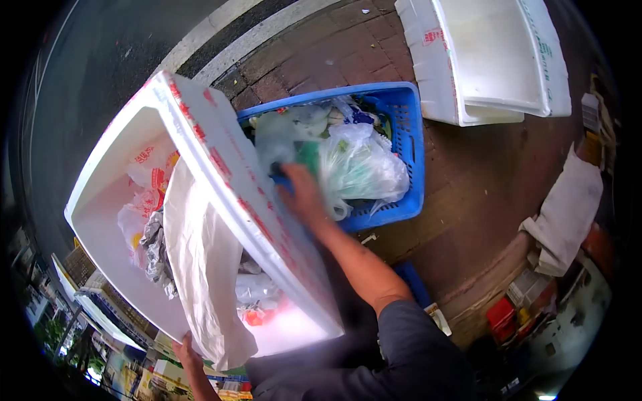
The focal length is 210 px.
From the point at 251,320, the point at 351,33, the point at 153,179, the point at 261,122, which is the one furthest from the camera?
the point at 351,33

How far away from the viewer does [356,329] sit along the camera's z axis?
1.568 feet

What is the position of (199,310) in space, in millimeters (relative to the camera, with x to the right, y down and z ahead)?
(-128, 128, 170)

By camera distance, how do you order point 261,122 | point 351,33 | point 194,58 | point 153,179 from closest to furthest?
point 153,179 < point 261,122 < point 351,33 < point 194,58

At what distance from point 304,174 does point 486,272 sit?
1784mm

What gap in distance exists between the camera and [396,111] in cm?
61.3

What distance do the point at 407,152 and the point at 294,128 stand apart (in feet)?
1.28

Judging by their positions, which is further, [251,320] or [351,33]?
[351,33]

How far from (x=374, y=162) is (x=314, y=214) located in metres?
0.30

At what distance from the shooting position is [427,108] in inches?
29.04

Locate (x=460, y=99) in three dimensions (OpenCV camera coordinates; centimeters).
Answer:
(48.2, -31.5, 50.6)

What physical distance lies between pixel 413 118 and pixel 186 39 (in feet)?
3.75

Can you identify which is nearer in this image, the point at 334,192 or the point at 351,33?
the point at 334,192

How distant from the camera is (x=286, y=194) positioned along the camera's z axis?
422mm

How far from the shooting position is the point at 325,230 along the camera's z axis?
400mm

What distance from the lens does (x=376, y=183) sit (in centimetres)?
59.1

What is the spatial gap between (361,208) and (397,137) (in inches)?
11.02

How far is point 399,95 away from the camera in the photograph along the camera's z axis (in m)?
0.56

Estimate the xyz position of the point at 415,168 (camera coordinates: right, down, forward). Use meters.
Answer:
(0.307, -0.076, 0.580)

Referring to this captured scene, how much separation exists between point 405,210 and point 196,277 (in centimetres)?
59.5

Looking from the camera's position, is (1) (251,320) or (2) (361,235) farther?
(2) (361,235)

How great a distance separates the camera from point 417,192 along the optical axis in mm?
589

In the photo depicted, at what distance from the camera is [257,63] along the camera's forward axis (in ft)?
2.33
